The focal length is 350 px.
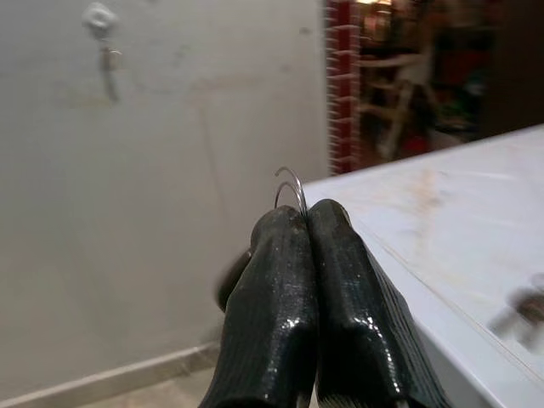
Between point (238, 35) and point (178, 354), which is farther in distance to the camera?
point (178, 354)

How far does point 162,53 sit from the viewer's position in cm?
74.2

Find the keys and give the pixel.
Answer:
[291,189]

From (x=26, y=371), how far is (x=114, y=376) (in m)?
0.214

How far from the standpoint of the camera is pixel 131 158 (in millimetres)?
784

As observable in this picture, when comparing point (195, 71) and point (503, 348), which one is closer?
point (503, 348)

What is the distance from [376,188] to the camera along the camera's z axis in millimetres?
425

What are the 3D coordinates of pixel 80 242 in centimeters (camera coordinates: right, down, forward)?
(-45.4, 10.6, 81.7)

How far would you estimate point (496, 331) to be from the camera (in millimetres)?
221

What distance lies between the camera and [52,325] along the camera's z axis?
0.869m

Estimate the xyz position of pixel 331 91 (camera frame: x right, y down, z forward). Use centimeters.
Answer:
(14.2, -25.0, 80.6)

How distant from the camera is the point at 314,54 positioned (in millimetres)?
796

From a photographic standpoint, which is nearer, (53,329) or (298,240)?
(298,240)

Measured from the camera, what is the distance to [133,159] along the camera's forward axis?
2.578 ft

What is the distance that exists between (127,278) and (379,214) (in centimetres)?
71.5

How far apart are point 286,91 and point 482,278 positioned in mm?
639

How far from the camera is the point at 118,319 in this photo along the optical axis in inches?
35.51

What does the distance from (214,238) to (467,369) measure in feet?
2.399
